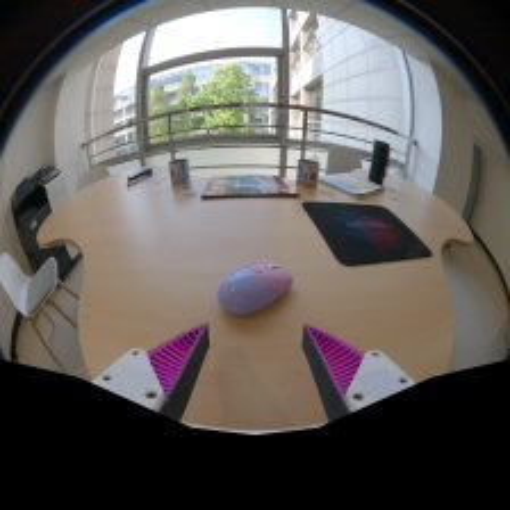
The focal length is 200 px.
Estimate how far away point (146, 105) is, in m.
1.43
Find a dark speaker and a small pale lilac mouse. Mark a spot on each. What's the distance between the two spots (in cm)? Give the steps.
Dark speaker: pixel (381, 151), depth ≈ 65.3 cm
Small pale lilac mouse: pixel (253, 285), depth ≈ 23.0 cm
Difference in the image plane ≈ 74.0 cm
Depth difference = 65.3 − 23.0 = 42.3 cm
Distance = √(difference in the image plane² + depth difference²) = √(74.0² + 42.3²) = 85.2 cm
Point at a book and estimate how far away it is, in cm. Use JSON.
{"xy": [358, 187], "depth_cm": 62.0}
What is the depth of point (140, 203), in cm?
51.8
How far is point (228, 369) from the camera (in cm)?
17.8
